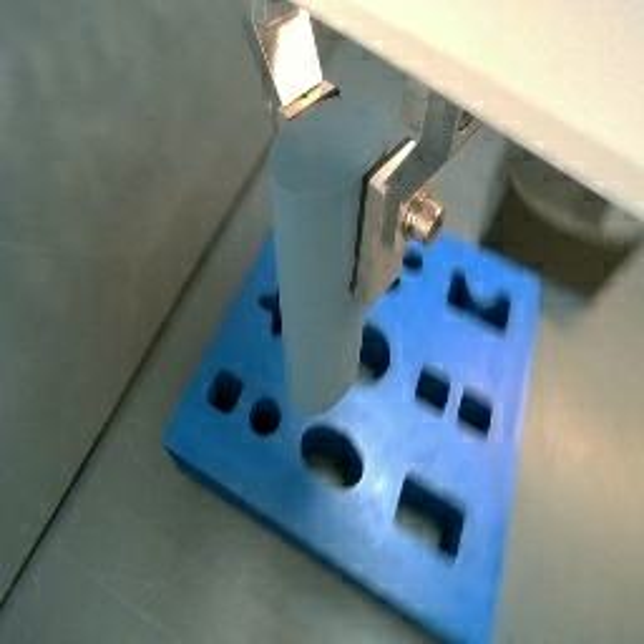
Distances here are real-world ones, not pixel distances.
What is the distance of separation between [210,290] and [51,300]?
13.2cm

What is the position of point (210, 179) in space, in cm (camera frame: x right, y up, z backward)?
(-10.6, 11.0, -39.8)

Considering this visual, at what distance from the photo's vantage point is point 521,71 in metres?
0.064

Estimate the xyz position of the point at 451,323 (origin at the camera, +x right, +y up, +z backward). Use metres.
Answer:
(0.110, 0.001, -0.316)

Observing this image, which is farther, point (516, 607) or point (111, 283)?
point (111, 283)

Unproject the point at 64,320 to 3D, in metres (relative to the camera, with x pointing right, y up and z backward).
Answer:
(-0.184, 0.002, -0.288)

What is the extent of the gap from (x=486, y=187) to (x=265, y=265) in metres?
0.280

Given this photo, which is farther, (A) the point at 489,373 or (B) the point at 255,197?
(B) the point at 255,197

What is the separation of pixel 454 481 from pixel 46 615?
28.6 cm

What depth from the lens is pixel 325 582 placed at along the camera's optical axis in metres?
0.283

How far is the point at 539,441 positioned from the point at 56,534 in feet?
1.266

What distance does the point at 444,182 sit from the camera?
1.478ft

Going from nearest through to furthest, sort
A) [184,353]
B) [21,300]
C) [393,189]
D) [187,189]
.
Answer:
[393,189] → [21,300] → [184,353] → [187,189]

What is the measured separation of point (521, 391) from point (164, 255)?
31.1 cm

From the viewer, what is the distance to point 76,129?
0.977ft

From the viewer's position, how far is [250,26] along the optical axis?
0.118 m

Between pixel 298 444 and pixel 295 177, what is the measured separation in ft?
0.604

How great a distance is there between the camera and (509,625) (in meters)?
0.277

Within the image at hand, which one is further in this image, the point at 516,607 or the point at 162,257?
the point at 162,257

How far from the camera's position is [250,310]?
31.2 centimetres

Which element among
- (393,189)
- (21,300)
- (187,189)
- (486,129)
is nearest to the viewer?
(393,189)

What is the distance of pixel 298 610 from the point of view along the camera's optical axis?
0.903 ft

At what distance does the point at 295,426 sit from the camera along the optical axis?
0.276 meters
